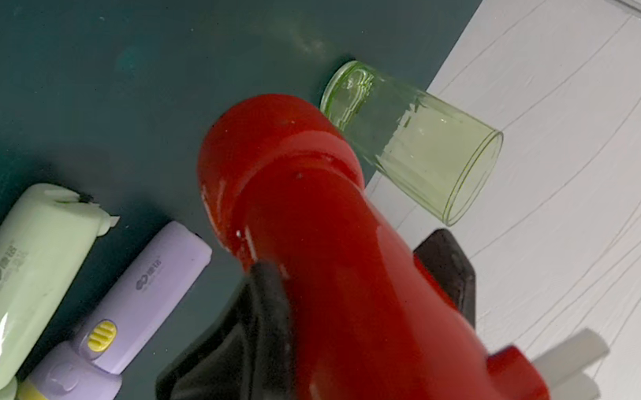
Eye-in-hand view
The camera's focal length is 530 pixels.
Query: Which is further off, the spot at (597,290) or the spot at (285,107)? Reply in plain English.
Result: Between the spot at (597,290) and the spot at (285,107), the more distant from the lens is the spot at (597,290).
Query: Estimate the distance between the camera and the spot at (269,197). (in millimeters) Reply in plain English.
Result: The z-distance from the camera to the spot at (269,197) is 137 mm.
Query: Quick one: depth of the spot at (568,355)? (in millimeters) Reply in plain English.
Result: From the viewpoint of this photo, the spot at (568,355) is 97 mm away.
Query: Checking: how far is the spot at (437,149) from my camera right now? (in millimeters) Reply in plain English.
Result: From the look of it, the spot at (437,149) is 390 mm from the camera.
